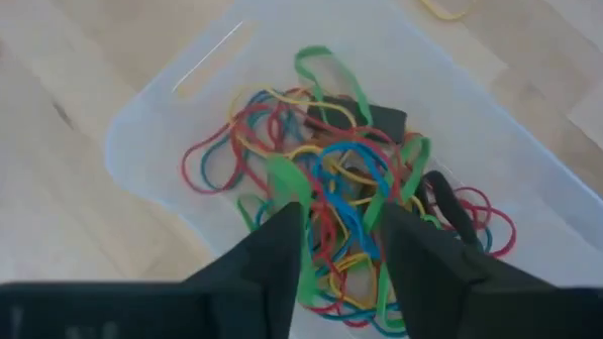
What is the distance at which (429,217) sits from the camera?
17.9cm

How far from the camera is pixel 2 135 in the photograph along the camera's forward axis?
23.3 centimetres

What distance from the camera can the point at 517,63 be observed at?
0.212 metres

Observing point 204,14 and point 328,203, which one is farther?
point 204,14

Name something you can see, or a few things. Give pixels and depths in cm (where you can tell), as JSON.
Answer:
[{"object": "bin", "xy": [177, 120], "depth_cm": 22.5}, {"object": "green rubber band", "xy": [288, 191]}]

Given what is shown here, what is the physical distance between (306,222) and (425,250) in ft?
0.371

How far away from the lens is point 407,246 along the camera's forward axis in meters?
0.081

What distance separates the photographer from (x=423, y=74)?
21.6 centimetres

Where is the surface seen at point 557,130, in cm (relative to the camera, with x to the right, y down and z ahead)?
(16.5, -2.5, 20.7)

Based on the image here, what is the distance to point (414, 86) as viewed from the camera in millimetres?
216

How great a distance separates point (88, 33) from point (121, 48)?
0.028 metres

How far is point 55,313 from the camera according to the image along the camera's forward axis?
0.035 meters

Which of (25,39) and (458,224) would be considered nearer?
(458,224)

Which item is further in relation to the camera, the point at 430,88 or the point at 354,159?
the point at 430,88

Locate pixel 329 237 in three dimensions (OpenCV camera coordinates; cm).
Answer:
(1.6, 3.8, 18.3)

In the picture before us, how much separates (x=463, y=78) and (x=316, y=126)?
0.350 feet

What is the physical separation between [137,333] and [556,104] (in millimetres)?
259

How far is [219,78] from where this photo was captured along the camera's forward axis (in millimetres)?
225
